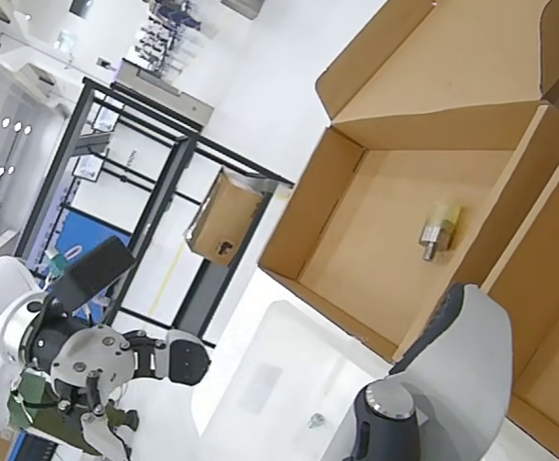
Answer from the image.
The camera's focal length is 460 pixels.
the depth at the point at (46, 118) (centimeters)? 554.8
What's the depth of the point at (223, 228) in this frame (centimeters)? 147.6
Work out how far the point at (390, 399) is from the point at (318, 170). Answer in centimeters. 56.1
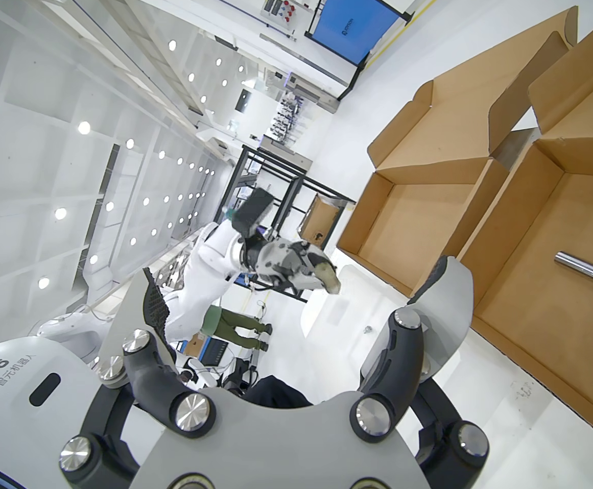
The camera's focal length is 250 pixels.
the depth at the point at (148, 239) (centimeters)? 550.4
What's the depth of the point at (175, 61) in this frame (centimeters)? 407.4
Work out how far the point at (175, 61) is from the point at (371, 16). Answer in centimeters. 328.0
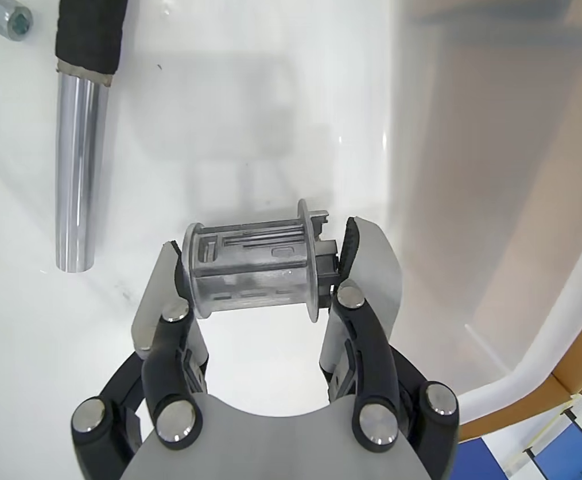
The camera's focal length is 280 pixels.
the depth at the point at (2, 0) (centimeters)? 7.9
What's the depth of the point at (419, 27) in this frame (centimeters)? 11.5
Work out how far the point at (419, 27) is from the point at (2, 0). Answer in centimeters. 16.0
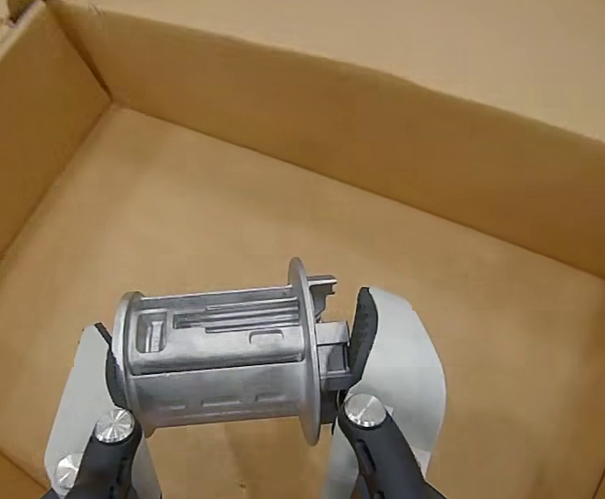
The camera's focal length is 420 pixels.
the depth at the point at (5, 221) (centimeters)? 22.3
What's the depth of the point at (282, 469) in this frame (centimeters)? 17.1
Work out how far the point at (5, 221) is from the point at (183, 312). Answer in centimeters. 17.6
